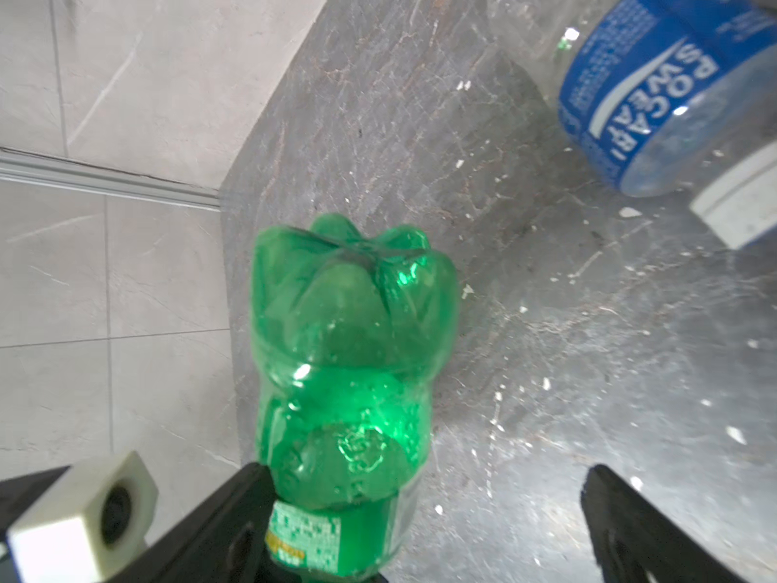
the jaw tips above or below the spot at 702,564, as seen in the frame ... above
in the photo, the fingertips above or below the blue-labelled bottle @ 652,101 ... below
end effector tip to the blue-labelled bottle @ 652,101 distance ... 14 cm
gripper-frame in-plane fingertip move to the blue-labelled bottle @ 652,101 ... right 8 cm, up 9 cm
